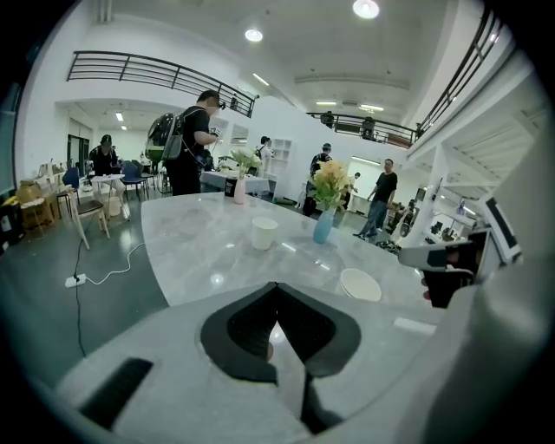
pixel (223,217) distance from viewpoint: 49.6 cm
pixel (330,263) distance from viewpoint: 36.1 cm
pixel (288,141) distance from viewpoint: 357.8 cm
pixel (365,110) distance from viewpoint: 370.4 cm
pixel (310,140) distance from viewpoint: 336.9 cm
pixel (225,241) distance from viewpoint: 35.5 cm
